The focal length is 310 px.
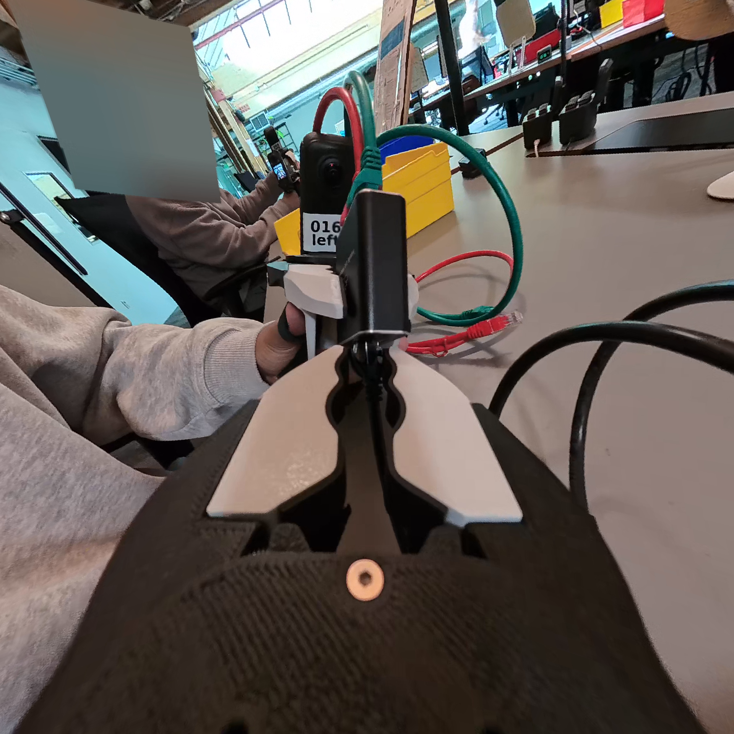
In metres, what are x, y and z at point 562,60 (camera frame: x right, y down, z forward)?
(1.040, -1.631, 1.642)

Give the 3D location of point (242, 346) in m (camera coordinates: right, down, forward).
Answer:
(-0.115, -0.019, 0.284)

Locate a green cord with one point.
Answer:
(515, 223)

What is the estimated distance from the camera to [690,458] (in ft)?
0.481

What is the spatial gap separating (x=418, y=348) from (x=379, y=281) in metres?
0.165

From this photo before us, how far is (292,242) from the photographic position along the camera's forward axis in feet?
2.076

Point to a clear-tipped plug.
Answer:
(492,325)

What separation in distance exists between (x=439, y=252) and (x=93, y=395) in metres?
0.449

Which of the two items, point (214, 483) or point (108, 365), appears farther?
point (108, 365)

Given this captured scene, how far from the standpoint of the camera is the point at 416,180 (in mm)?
484

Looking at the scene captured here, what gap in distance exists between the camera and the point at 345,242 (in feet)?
0.471

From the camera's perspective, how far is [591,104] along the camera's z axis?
1.679 ft

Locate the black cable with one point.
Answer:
(375, 417)

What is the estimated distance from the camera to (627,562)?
0.424 feet

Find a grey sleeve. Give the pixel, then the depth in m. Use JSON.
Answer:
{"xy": [119, 377], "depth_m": 0.316}

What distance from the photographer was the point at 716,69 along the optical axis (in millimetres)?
1415

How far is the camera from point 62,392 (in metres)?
0.289

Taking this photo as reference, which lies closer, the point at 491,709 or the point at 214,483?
the point at 491,709

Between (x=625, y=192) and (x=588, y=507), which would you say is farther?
(x=625, y=192)

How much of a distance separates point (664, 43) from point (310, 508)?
7.671ft

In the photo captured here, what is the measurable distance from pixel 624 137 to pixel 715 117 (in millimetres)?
97
